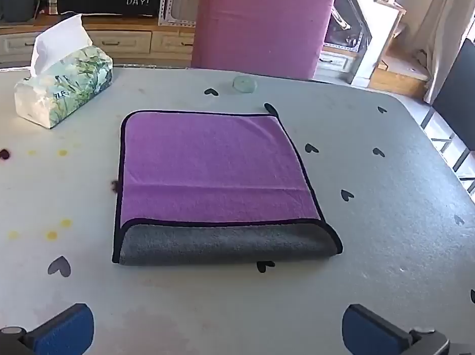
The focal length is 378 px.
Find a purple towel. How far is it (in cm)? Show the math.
Position in the image: (214, 170)
Endpoints: (117, 181), (313, 189)
Size in the image = sqrt((313 - 117)**2 + (189 - 181)**2) = 196 px
Physical size ~ 29.2 cm
Depth = focal length * physical size / size in the image = 378 * 29.2 / 196 = 56.3 cm
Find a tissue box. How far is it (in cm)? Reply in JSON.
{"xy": [65, 84], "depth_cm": 53.5}
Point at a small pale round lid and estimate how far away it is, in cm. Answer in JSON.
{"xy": [245, 83], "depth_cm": 72.6}
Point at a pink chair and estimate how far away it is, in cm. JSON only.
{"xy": [262, 22], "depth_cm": 180.6}
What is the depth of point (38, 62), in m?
0.501
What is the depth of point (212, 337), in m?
0.394
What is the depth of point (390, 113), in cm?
80.6
